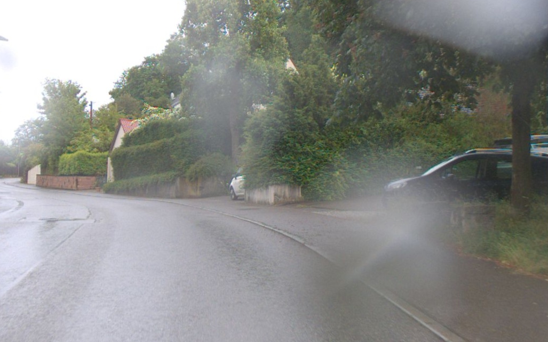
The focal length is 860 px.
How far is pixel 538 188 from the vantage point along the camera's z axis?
16.1 m

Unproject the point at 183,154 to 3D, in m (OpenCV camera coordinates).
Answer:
(-5.04, -0.86, 47.94)

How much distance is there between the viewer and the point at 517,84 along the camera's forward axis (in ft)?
55.8

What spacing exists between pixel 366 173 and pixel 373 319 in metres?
24.4

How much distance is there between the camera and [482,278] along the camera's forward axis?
9.92 metres

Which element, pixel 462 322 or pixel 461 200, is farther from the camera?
pixel 461 200

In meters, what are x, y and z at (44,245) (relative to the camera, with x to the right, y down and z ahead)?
(-3.57, 1.11, 13.21)

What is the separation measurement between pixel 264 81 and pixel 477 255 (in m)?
34.0

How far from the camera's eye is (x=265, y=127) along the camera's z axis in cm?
3116

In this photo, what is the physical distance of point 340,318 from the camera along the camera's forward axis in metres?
7.69

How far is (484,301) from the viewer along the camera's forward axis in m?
8.37

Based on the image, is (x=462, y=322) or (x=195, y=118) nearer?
(x=462, y=322)

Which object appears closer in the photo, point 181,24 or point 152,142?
point 181,24

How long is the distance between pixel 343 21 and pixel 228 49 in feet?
95.7

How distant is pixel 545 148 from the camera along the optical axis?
16092mm

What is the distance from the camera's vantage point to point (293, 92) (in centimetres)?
3098

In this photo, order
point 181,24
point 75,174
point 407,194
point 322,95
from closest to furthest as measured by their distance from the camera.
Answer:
point 407,194 < point 322,95 < point 181,24 < point 75,174

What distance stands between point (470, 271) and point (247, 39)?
37.1 meters

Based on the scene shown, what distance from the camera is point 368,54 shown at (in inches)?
551

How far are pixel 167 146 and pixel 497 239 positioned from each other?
40.3 m

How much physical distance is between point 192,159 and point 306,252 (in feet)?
114

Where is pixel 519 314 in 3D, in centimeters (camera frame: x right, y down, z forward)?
(214, 120, 783)

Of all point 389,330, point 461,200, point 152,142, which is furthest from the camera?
point 152,142
